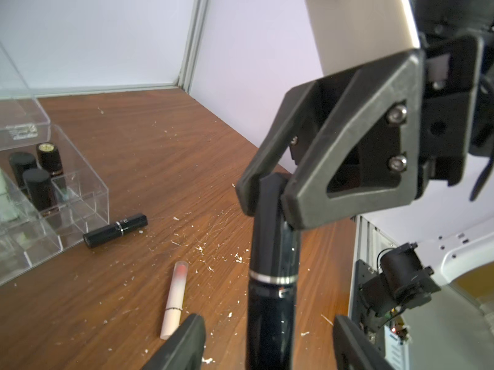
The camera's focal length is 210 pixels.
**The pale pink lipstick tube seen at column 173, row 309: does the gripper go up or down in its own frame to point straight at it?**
down

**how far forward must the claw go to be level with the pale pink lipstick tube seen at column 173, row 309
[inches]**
roughly 4.4 inches

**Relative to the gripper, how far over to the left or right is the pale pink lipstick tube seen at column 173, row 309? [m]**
left: 0.113 meters

